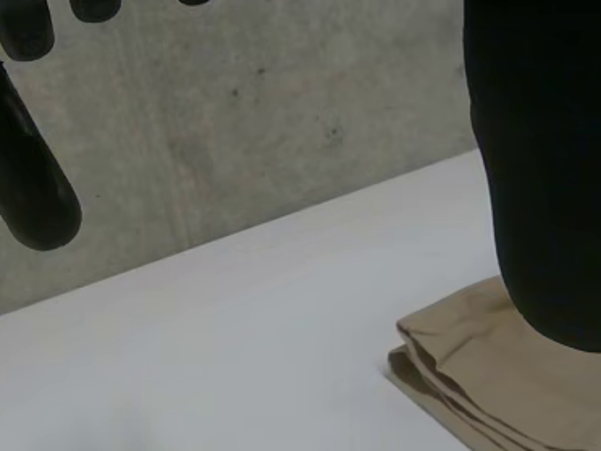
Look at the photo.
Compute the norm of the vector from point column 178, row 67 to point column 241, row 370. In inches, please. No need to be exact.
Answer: 14 inches
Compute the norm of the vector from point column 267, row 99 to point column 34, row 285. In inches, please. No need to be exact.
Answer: 13 inches
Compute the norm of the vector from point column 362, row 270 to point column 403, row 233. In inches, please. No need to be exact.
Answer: 3 inches
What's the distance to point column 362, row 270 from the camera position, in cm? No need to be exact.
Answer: 57 centimetres
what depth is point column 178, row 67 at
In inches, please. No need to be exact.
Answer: 26 inches
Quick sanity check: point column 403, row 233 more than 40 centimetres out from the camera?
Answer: Yes
